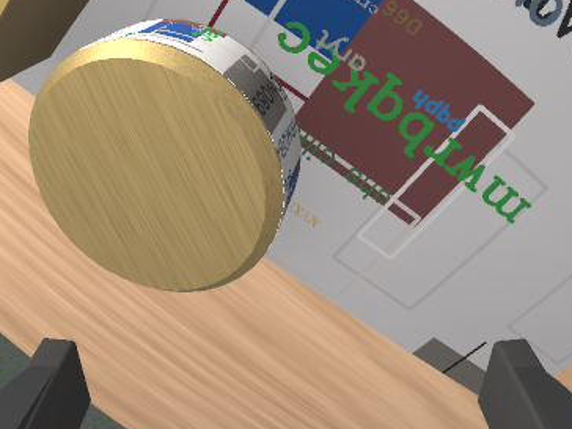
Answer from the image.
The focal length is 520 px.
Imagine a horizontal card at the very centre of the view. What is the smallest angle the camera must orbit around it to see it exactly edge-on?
56°

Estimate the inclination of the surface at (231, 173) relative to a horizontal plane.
0°

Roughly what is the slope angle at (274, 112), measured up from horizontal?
90°

